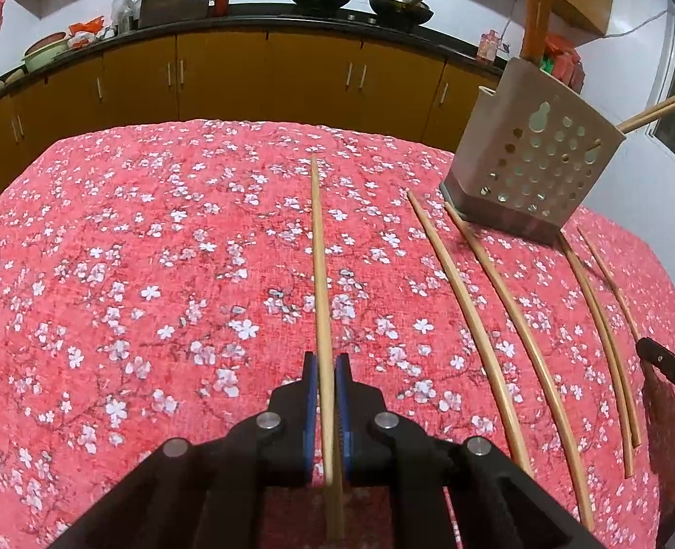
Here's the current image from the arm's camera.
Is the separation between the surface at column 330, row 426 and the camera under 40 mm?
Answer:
No
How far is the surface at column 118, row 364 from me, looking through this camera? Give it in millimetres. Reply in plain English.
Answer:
It's 104 mm away.
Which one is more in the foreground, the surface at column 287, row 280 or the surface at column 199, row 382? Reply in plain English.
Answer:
Pretty sure it's the surface at column 199, row 382.
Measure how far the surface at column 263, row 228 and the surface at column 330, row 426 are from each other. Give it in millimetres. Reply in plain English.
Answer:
Around 123 mm, point to point.
